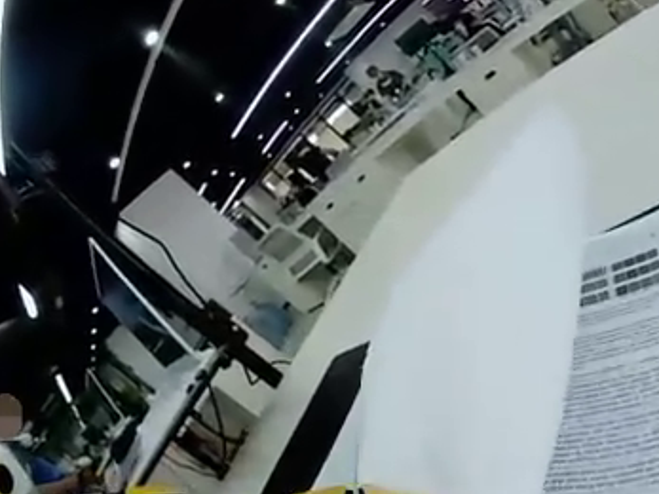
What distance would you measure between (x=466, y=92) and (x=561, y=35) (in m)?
2.83

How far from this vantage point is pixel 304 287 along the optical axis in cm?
363.3

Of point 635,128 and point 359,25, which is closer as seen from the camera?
point 635,128

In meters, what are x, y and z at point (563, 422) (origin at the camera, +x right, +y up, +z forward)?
(0.123, -0.087, 0.169)

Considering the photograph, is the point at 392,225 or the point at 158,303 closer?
the point at 158,303

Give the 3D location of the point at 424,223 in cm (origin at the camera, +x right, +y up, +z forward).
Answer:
(16.2, 4.3, 67.8)

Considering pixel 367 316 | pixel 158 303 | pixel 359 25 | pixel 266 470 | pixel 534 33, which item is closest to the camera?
pixel 266 470

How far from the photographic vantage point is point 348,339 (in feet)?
1.80

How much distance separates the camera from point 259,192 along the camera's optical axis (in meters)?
5.73

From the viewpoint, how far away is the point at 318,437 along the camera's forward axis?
1.289 ft

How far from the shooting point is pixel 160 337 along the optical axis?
0.59m

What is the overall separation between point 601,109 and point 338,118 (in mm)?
5461

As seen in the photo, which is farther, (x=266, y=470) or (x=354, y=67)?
(x=354, y=67)

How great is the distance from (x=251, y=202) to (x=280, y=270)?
237.3 cm

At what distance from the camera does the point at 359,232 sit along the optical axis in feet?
9.70

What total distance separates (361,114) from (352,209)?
312.7cm

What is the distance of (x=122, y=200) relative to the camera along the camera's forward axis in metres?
4.71

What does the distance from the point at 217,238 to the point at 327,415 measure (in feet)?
14.84

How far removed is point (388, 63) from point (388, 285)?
5688mm

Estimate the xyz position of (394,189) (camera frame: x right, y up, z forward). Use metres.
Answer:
(0.427, 0.395, 2.659)

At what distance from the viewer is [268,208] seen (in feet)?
18.77

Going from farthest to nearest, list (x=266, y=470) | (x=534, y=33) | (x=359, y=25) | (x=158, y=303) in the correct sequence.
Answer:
(x=359, y=25)
(x=534, y=33)
(x=158, y=303)
(x=266, y=470)

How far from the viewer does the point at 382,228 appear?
0.89 metres
